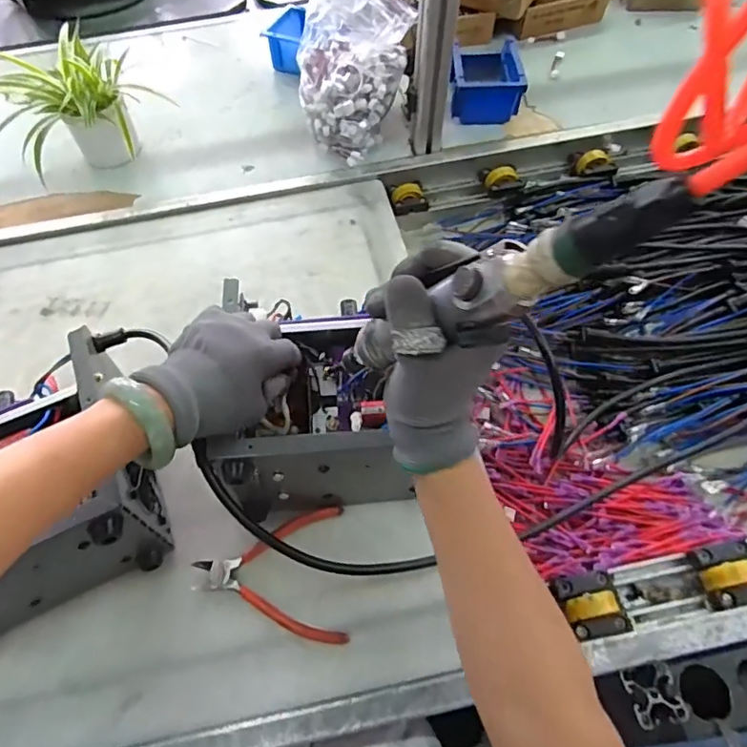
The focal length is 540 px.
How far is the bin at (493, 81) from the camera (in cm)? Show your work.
Edges: (504, 40), (504, 123)
Physical size parallel to the image plane ≈ 13.1 cm
Apparent size = 123 - 40 = 83 px
Depth = focal length · physical size / apparent size = 540 · 13.1 / 83 = 85.2 cm
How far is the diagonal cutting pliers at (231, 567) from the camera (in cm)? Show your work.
Edges: (192, 565), (349, 639)
Physical size parallel to the image plane ≈ 16.2 cm
Apparent size = √((349 - 192)² + (639 - 565)²) = 174 px
Depth = focal length · physical size / apparent size = 540 · 16.2 / 174 = 50.3 cm
